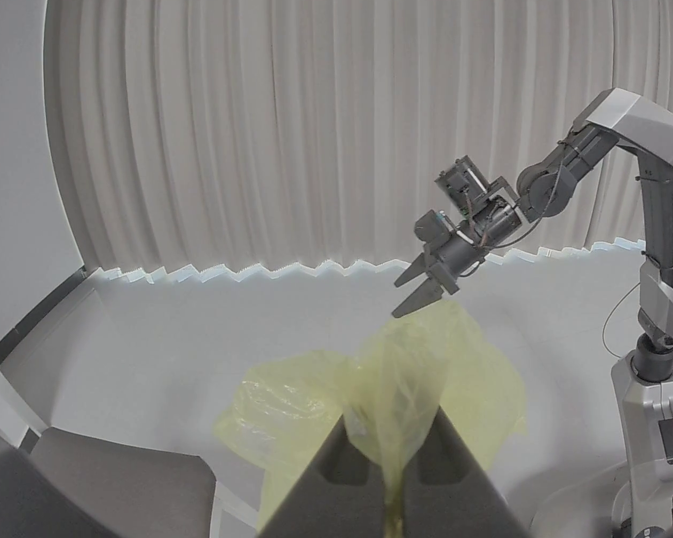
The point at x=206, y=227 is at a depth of 5.0 ft.
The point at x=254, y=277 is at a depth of 5.2 ft.
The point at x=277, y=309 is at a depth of 4.3 ft.
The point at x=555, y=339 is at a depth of 3.0 ft.
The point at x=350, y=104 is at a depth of 3.7 ft.
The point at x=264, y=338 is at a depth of 3.8 ft.
